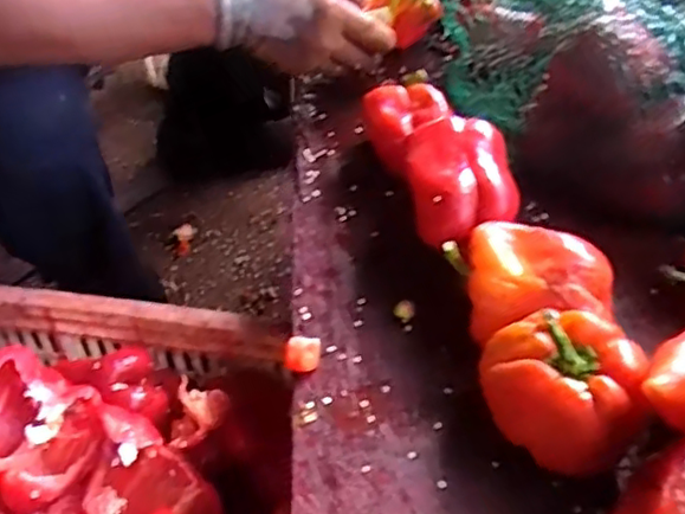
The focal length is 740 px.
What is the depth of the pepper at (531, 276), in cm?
48.6
